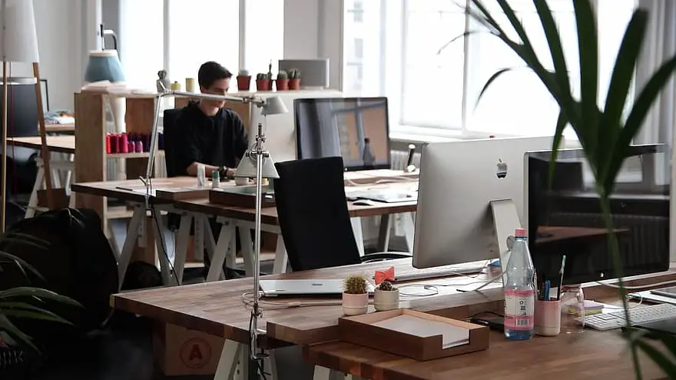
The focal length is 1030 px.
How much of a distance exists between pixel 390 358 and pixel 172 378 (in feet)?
6.92

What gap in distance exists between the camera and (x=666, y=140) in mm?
5148

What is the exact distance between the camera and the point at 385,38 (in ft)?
24.4

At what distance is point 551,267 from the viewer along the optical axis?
8.15ft

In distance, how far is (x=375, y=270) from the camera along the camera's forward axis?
3105mm

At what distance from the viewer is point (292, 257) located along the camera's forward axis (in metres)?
3.29

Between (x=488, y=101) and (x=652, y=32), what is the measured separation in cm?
171

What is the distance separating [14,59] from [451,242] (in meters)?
2.89

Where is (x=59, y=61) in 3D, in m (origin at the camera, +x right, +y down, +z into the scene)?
(-2.71, -1.25, 10.02)

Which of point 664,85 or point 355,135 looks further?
point 355,135

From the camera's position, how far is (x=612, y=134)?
1.01 m

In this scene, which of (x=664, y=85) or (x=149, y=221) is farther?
(x=149, y=221)

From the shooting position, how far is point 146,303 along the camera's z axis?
258 cm

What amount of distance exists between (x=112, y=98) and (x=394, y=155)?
1984 mm

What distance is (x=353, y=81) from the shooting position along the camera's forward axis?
24.7 feet

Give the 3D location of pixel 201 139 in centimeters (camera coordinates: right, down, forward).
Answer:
(-73, -27, 549)

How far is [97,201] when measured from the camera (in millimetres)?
6004

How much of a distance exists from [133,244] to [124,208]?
2234 millimetres

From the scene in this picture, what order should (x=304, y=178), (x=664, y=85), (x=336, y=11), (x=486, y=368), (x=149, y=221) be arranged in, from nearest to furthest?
1. (x=664, y=85)
2. (x=486, y=368)
3. (x=304, y=178)
4. (x=149, y=221)
5. (x=336, y=11)

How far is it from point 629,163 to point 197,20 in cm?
743

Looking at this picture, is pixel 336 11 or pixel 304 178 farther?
pixel 336 11

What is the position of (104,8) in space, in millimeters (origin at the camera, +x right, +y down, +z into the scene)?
(-2248, -1739, 9883)

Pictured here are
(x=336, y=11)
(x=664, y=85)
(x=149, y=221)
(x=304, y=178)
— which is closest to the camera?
(x=664, y=85)
